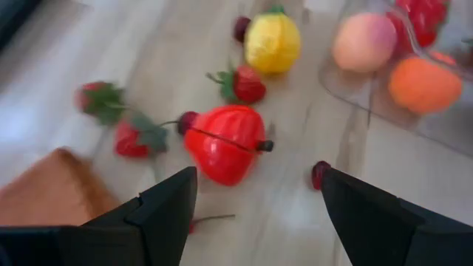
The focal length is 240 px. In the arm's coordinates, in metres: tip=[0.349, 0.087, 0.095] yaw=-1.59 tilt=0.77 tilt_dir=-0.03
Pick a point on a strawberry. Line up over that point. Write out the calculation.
Strawberry: pixel (140, 136)
Where the gripper would land: (250, 205)
Gap right in the image ≈ -0.085 m
Gap up in the image ≈ 0.046 m
Image right, in the arm's axes = (cos(yaw), sin(yaw)) = (cos(-1.59), sin(-1.59)) = (-0.019, -1.000)
Image up, in the arm's axes = (-sin(yaw), cos(yaw)) = (1.000, -0.019)
Move = gap right × image right + gap up × image up = -0.085 × (-0.019, -1.000) + 0.046 × (1.000, -0.019) = (0.048, 0.084) m
New position = tip + move = (0.349, 0.087) + (0.048, 0.084) = (0.397, 0.171) m
Length of the move = √(0.048² + 0.084²) = 0.097 m
Lined up already (within 0.02 m)? 0.097 ≥ 0.02, so no
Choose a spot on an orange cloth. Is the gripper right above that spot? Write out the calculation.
Orange cloth: pixel (58, 195)
Where the gripper would land: (250, 205)
Gap right in the image ≈ -0.145 m
Gap up in the image ≈ 0.004 m
Image right, in the arm's axes = (cos(yaw), sin(yaw)) = (cos(-1.59), sin(-1.59)) = (-0.019, -1.000)
Image up, in the arm's axes = (-sin(yaw), cos(yaw)) = (1.000, -0.019)
Move = gap right × image right + gap up × image up = -0.145 × (-0.019, -1.000) + 0.004 × (1.000, -0.019) = (0.007, 0.145) m
New position = tip + move = (0.349, 0.087) + (0.007, 0.145) = (0.356, 0.232) m
Length of the move = √(0.007² + 0.145²) = 0.145 m
Lined up (within 0.02 m)? 0.145 ≥ 0.02, so no
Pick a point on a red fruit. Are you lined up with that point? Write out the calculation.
Red fruit: pixel (242, 23)
Where the gripper would land: (250, 205)
Gap right in the image ≈ -0.007 m
Gap up in the image ≈ 0.168 m
Image right, in the arm's axes = (cos(yaw), sin(yaw)) = (cos(-1.59), sin(-1.59)) = (-0.019, -1.000)
Image up, in the arm's axes = (-sin(yaw), cos(yaw)) = (1.000, -0.019)
Move = gap right × image right + gap up × image up = -0.007 × (-0.019, -1.000) + 0.168 × (1.000, -0.019) = (0.168, 0.004) m
New position = tip + move = (0.349, 0.087) + (0.168, 0.004) = (0.517, 0.091) m
Length of the move = √(0.168² + 0.004²) = 0.168 m
Lined up (within 0.02 m)? 0.168 ≥ 0.02, so no
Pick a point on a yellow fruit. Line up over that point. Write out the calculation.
Yellow fruit: pixel (273, 36)
Where the gripper would land: (250, 205)
Gap right in the image ≈ 0.020 m
Gap up in the image ≈ 0.129 m
Image right, in the arm's axes = (cos(yaw), sin(yaw)) = (cos(-1.59), sin(-1.59)) = (-0.019, -1.000)
Image up, in the arm's axes = (-sin(yaw), cos(yaw)) = (1.000, -0.019)
Move = gap right × image right + gap up × image up = 0.020 × (-0.019, -1.000) + 0.129 × (1.000, -0.019) = (0.129, -0.022) m
New position = tip + move = (0.349, 0.087) + (0.129, -0.022) = (0.478, 0.065) m
Length of the move = √(0.129² + (-0.022)²) = 0.131 m
Lined up already (within 0.02 m)? 0.131 ≥ 0.02, so no
